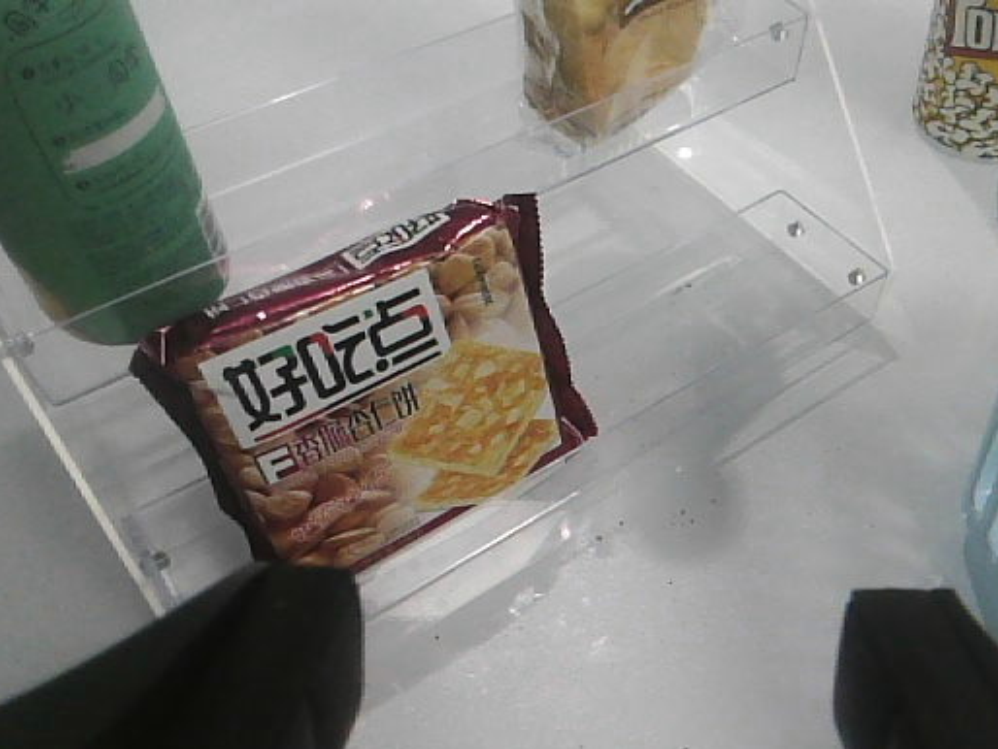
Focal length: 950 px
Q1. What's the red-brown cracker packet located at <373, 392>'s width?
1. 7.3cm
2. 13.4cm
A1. 2. 13.4cm

